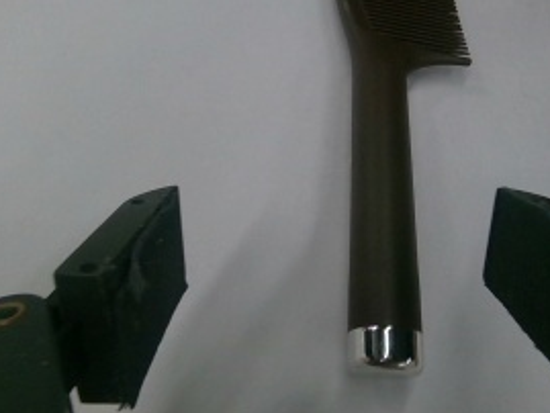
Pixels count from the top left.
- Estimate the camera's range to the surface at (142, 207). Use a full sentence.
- From where the picture was taken, the surface at (142, 207) is about 8.6 cm away.
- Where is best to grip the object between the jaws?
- Around the middle of its handle
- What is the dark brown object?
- It looks like a comb or hairbrush with fine teeth.
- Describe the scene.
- A dark brown comb or brush with a shiny silver end lies on a plain, pale grey surface. Its toothed head is partly cut off at the top of the photo. Dark gripper jaws reach in from the left and right.
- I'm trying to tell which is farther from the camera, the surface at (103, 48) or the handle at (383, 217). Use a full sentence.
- Seen from the camera, of the surface at (103, 48) and the handle at (383, 217) the further one is the surface at (103, 48).
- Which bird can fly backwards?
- The hummingbird
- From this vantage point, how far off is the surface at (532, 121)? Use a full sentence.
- The photo places the surface at (532, 121) at a depth of 16.1 cm.
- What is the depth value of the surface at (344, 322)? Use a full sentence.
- The estimated depth of the surface at (344, 322) from the camera is 12.9 cm.
